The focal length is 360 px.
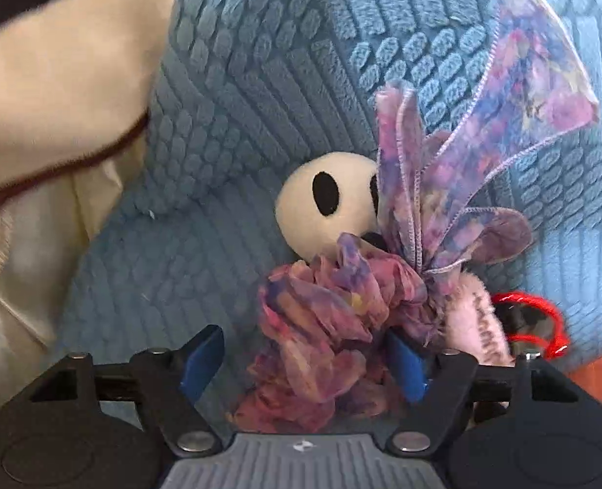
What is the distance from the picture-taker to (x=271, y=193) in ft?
0.634

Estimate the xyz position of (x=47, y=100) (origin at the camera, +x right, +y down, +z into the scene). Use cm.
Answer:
(-9.5, -5.5, 10.5)

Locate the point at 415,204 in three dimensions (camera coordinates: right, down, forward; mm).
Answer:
(42, -15, 131)

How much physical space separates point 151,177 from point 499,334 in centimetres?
20.5

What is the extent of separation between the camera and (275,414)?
0.118m

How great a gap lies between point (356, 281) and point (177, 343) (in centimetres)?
10.0

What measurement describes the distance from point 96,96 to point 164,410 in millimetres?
127

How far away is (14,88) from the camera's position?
0.289ft

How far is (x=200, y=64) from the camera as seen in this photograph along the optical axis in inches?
5.40

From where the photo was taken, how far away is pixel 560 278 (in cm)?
18.7

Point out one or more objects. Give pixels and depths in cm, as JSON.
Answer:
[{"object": "blue cushion seat", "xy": [149, 283], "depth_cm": 18.0}, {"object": "purple floral scrunchie", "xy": [330, 332], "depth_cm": 11.7}, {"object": "patterned blanket", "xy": [12, 112], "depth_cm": 9.2}, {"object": "cream plush ball", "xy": [325, 207], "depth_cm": 15.9}]

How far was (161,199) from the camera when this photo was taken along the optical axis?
193 millimetres

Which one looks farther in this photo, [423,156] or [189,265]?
[189,265]

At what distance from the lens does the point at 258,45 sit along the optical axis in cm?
13.4

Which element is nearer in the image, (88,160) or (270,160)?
(88,160)

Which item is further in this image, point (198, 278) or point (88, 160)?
point (198, 278)

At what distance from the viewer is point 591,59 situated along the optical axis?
0.101 meters

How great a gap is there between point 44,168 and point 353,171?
13.6 centimetres
